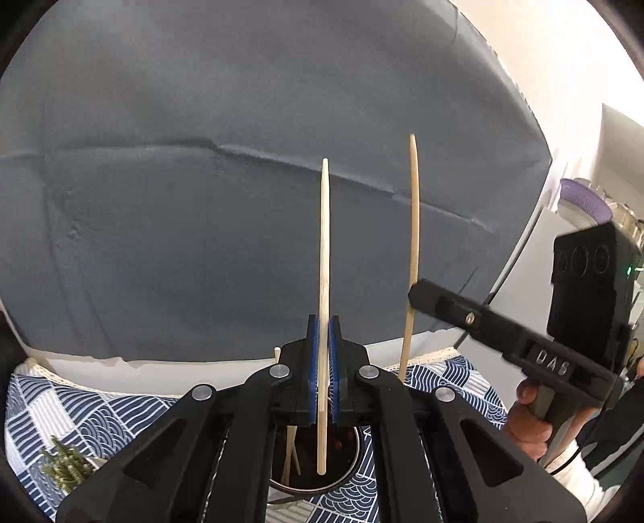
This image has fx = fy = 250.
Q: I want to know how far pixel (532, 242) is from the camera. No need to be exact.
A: Pixel (532, 242) sits about 58 centimeters away.
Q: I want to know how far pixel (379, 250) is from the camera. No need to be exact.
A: Pixel (379, 250) sits about 33 centimeters away.
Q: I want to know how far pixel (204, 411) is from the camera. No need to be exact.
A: Pixel (204, 411) sits about 6 centimeters away.
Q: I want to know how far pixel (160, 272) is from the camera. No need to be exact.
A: Pixel (160, 272) sits about 22 centimeters away.
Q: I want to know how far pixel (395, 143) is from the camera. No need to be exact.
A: Pixel (395, 143) sits about 25 centimeters away.
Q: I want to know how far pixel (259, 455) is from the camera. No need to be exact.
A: Pixel (259, 455) sits about 4 centimeters away.
